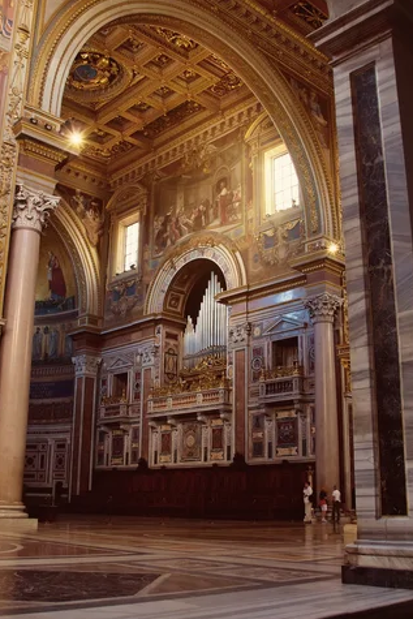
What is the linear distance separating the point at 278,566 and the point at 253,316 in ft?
45.9

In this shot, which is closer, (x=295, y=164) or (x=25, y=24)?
(x=25, y=24)

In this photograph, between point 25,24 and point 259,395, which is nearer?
point 25,24

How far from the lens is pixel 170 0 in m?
15.0

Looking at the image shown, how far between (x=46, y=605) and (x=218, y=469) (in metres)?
16.1

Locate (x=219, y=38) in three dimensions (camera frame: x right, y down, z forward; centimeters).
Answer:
(31, -645, 1585)

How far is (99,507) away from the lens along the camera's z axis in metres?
21.4

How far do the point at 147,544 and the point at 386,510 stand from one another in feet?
14.1

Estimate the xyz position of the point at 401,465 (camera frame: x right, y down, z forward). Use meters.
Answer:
(1.26, 1.00, 4.27)

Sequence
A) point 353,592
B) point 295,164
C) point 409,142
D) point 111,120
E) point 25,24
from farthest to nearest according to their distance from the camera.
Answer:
point 111,120
point 295,164
point 25,24
point 409,142
point 353,592

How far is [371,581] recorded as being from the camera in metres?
4.12

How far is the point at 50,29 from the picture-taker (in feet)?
41.5

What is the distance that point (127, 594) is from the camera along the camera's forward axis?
3.53m

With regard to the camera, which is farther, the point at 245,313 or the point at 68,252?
the point at 68,252

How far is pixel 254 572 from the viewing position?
4793 mm

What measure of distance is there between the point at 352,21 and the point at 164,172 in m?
18.2

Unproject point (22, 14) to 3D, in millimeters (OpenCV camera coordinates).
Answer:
(-3353, -5375, 12185)

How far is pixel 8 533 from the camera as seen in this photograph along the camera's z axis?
357 inches

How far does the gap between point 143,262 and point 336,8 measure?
17.8 meters

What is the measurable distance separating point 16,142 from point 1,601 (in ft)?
31.9

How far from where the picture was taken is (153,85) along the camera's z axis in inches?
773

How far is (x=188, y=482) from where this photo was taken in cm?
1947

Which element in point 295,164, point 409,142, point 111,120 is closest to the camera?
point 409,142
